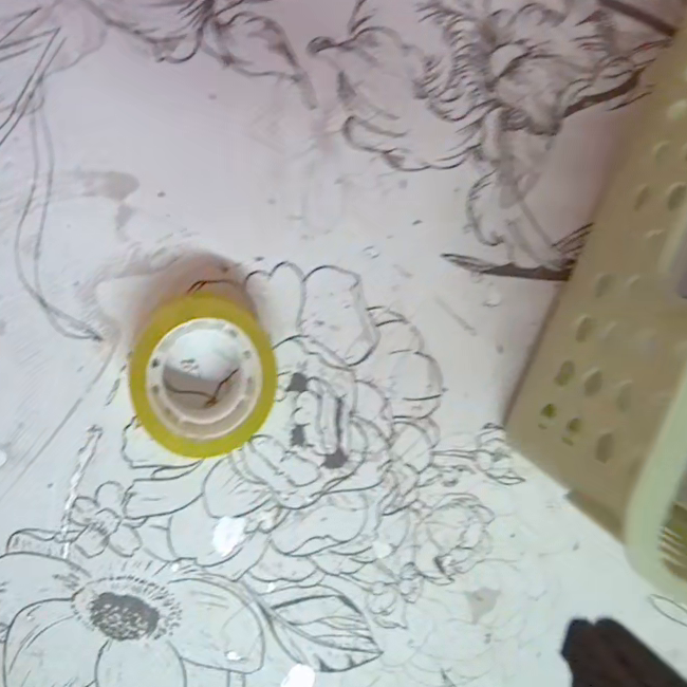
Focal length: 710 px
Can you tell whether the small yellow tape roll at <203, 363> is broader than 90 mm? No.
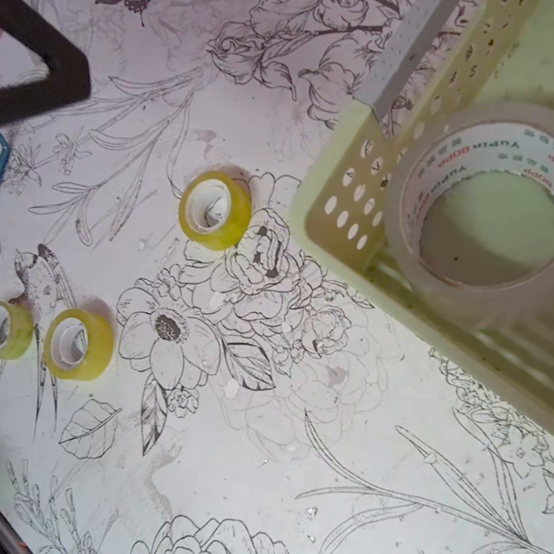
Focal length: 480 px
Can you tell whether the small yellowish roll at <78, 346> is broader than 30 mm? Yes.
